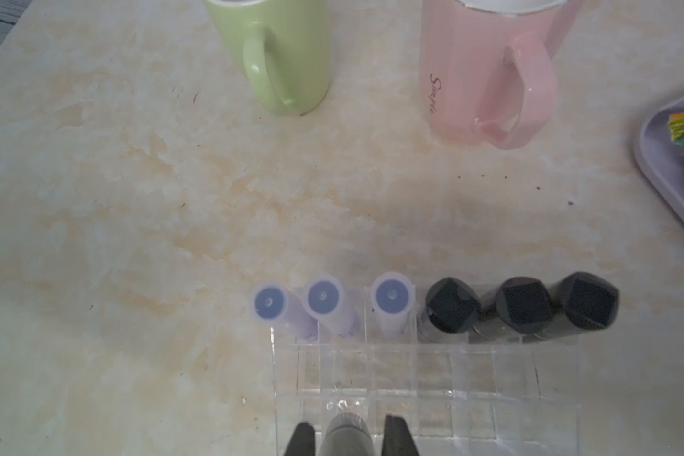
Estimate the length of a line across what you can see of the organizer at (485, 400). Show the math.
True size ≈ 18.8 cm
Opposite edges: (274, 399), (578, 399)
Size in pixels = 578 - 274 = 304 px
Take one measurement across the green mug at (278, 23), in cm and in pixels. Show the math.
True size ≈ 7.2 cm
Opposite edges: (217, 30), (327, 19)
Size in pixels = sqrt((327 - 217)^2 + (30 - 19)^2) = 111 px
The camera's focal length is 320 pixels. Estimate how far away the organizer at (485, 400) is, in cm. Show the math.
Distance from the camera = focal length * true size / size in pixels = 320 * 18.8 / 304 = 19.8 cm
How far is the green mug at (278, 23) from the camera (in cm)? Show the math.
Distance from the camera = focal length * true size / size in pixels = 320 * 7.2 / 111 = 20.8 cm
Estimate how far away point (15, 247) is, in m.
0.28
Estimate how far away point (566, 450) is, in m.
0.18
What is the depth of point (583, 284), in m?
0.12
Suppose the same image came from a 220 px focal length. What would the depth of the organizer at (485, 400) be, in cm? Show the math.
Distance from the camera = focal length * true size / size in pixels = 220 * 18.8 / 304 = 13.6 cm
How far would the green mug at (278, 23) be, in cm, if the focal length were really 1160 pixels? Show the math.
Distance from the camera = focal length * true size / size in pixels = 1160 * 7.2 / 111 = 75.2 cm
